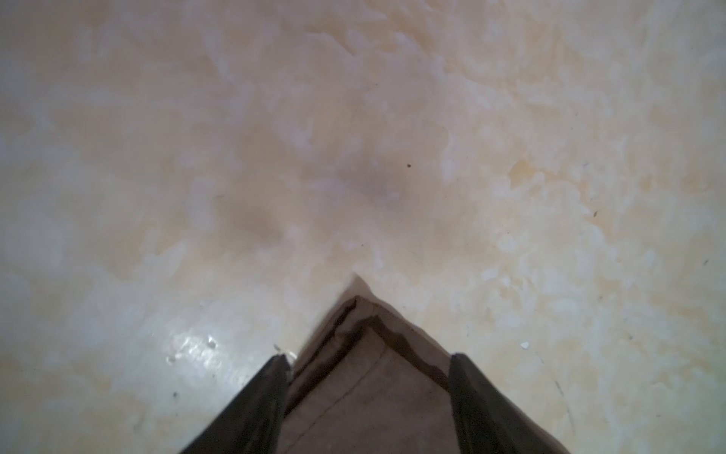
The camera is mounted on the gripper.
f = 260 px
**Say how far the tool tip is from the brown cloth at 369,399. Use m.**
Straight-line range from the fingertips to the brown cloth at 369,399: 0.074 metres.

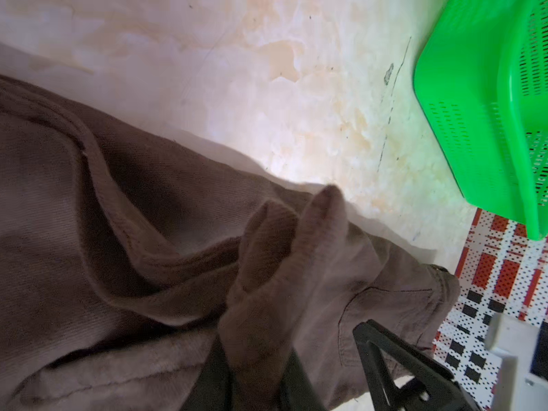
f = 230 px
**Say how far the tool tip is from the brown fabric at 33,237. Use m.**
Straight-line range from the fingertips to the brown fabric at 33,237: 0.120 metres.

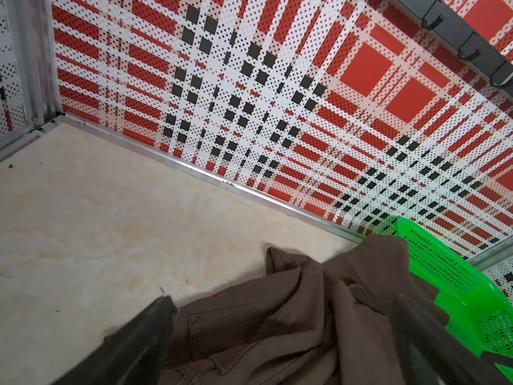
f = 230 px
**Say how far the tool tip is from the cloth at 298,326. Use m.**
Straight-line range from the fingertips to the cloth at 298,326: 0.306 metres.

